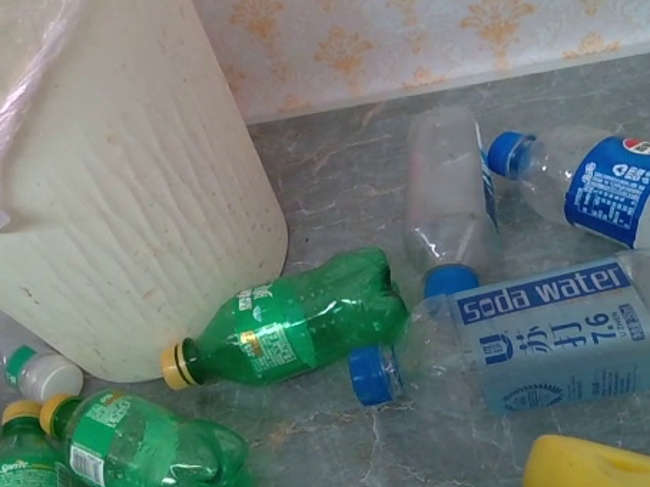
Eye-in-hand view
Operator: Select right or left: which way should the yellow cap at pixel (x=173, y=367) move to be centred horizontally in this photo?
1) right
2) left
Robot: 1
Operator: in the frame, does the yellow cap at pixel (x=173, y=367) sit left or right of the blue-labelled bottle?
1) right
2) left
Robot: 2
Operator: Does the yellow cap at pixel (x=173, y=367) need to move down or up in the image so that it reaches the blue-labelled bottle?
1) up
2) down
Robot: 1
